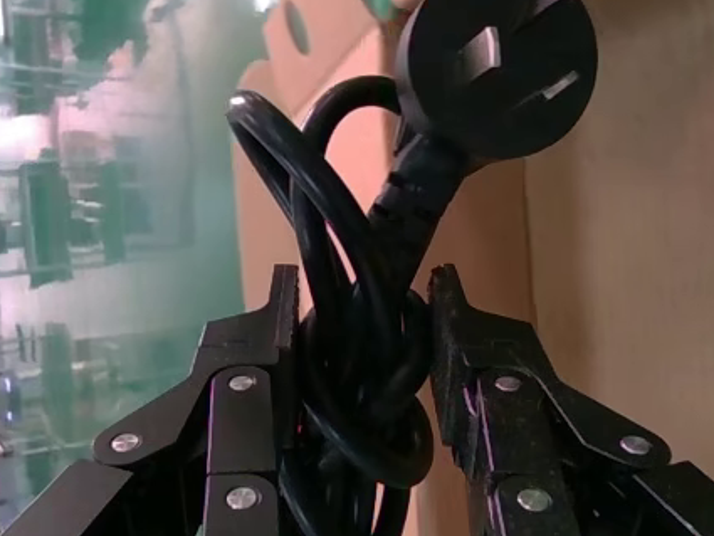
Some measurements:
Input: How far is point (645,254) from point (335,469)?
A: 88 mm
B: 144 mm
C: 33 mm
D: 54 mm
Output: B
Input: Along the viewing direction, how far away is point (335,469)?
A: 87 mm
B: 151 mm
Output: B
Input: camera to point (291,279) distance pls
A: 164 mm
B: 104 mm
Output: A
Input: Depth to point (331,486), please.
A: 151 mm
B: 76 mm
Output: A
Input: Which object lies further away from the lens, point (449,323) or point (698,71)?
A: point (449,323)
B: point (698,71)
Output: B
